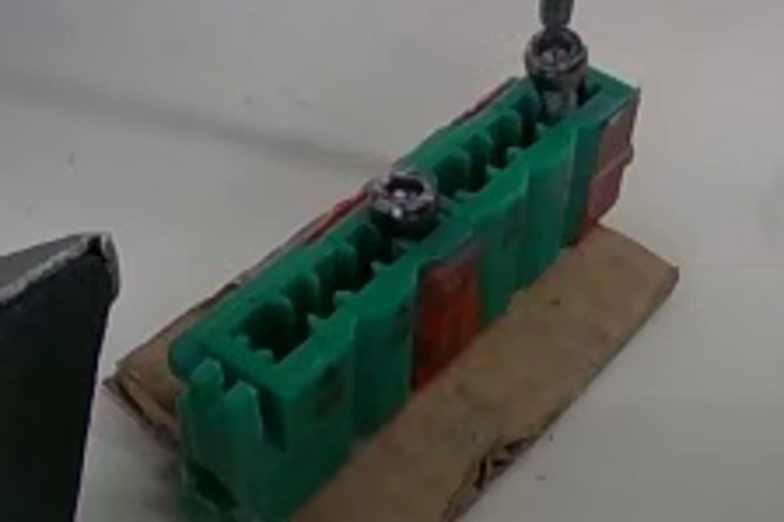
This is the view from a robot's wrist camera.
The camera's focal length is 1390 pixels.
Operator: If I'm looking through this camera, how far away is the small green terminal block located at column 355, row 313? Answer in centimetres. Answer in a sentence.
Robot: The range from the camera to the small green terminal block located at column 355, row 313 is 9.9cm.
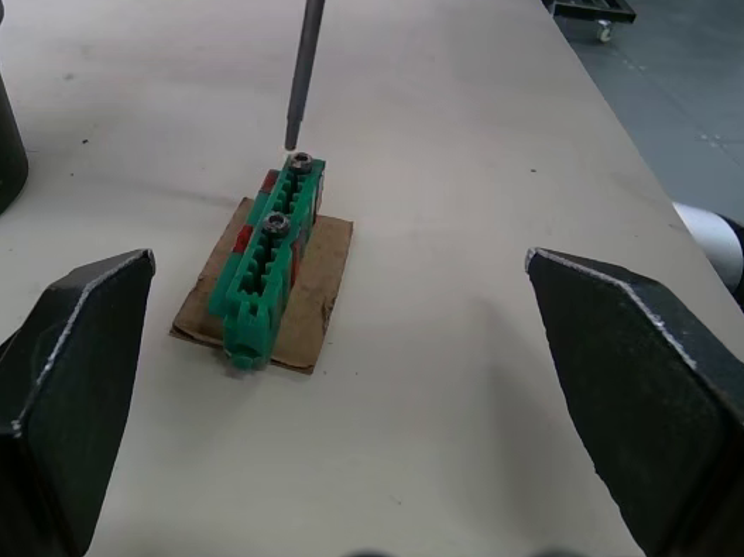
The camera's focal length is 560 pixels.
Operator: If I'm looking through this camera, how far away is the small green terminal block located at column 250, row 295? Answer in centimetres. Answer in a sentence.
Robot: The range from the camera to the small green terminal block located at column 250, row 295 is 10.0cm.
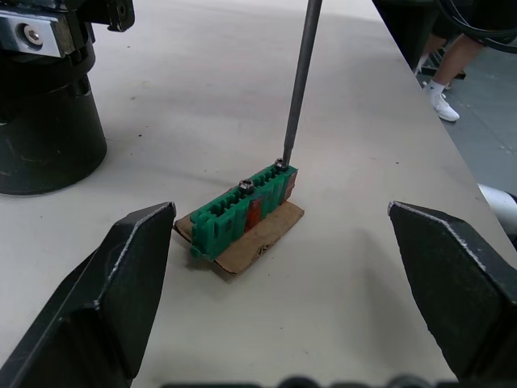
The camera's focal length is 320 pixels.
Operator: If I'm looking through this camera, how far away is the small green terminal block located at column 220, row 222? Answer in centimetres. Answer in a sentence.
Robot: The range from the camera to the small green terminal block located at column 220, row 222 is 9.4cm.
